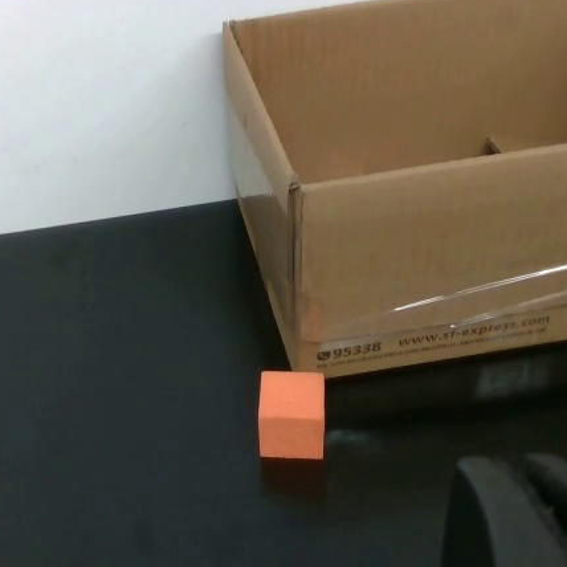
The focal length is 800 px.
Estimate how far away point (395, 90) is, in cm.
62.1
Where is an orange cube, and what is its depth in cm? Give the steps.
Pixel: (292, 413)
Endpoints: (292, 372), (292, 459)
Span in the image = 459 − 372 = 87 px
Actual span ≈ 5.0 cm
Distance from the camera = focal length × actual span ÷ span in the image = 800 × 5.0 ÷ 87 = 46.0 cm
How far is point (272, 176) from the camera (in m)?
0.453
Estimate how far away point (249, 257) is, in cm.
61.6
